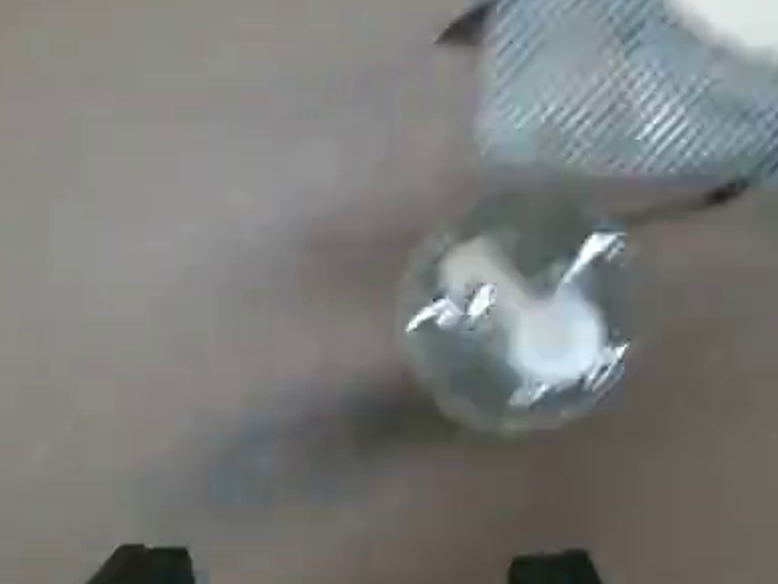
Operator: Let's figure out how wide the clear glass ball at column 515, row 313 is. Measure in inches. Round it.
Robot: 3
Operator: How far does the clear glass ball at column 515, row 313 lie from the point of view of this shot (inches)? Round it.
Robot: 11
